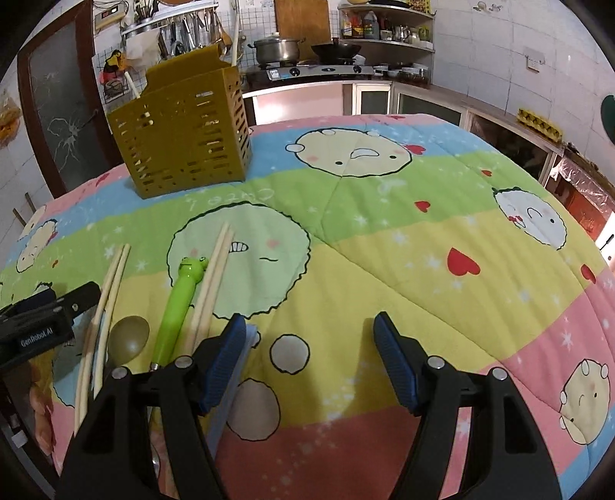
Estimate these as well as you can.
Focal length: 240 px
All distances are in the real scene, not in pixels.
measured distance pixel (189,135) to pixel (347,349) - 0.244 metres
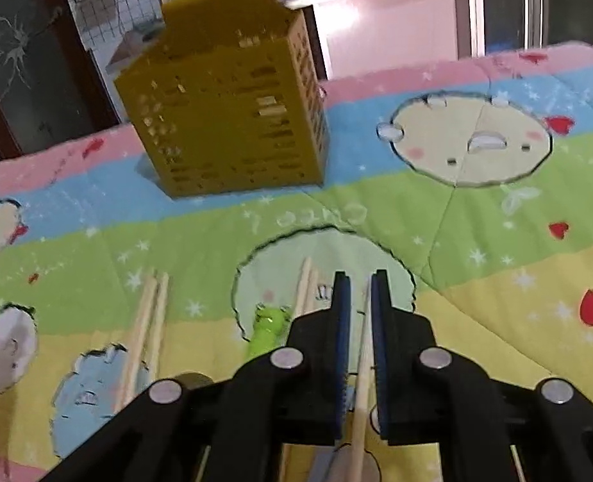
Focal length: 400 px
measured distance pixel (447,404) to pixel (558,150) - 0.282 metres
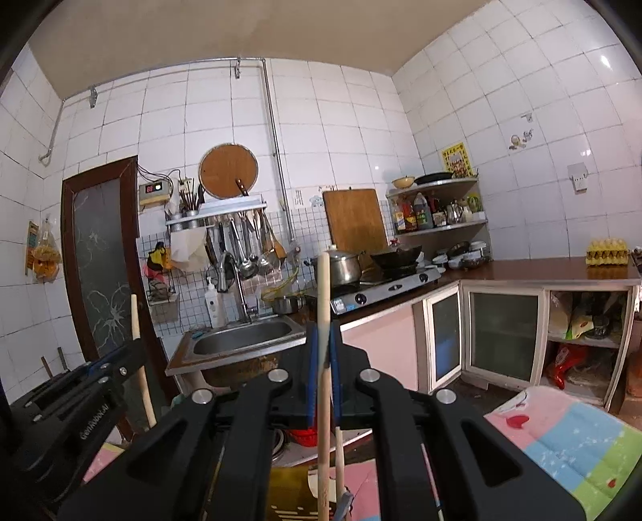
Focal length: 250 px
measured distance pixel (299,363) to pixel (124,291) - 1.564 metres
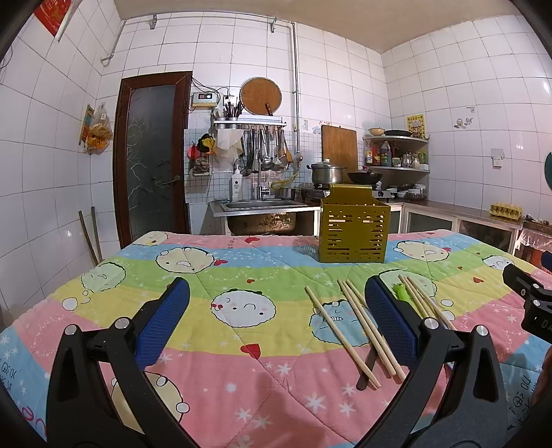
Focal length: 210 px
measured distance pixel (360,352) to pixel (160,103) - 1.916 metres
